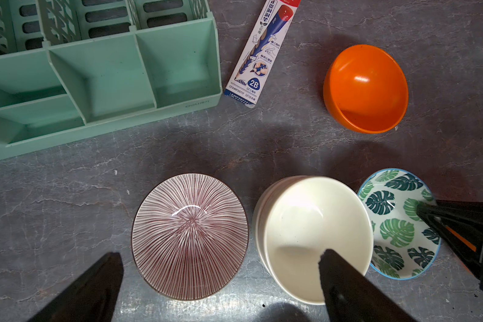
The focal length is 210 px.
The gripper must shift which way to line up with the green organiser at <36, 84>, left or right? -> left
Looking at the gripper, is the glossy orange bowl at <365, 84> off to its left or its right? -> right
how far till the fingertips are even with the green organiser at <36, 84>
Give it in cm. No need to be exact. -> about 17 cm
Tell me how far into the scene the glossy orange bowl at <365, 84> sits, measured from the camera. Give it in cm. No need to be exact. -> about 30 cm
